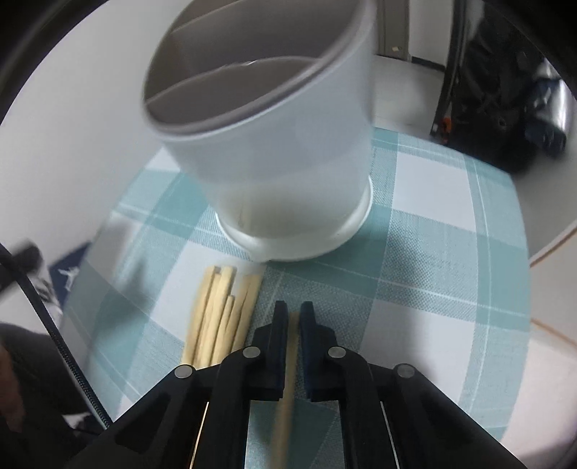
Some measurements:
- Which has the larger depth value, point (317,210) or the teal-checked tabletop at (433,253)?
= teal-checked tabletop at (433,253)
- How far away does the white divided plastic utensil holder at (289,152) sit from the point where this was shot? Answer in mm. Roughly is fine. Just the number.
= 67
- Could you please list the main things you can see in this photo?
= White divided container, thin wooden sticks, checked surface, black gripper.
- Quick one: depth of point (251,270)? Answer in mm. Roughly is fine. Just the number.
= 146
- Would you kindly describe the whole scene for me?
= A white container with inner dividers is tipped over above a surface with a teal and white checked pattern. Several thin, light wooden sticks lie side by side near it, and another stick is between the fingers of a black gripper in the foreground. Some dark equipment is partly visible around the edges.
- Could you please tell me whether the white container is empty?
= Yes, it looks empty.
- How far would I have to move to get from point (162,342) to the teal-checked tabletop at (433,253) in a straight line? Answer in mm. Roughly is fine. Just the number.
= 201
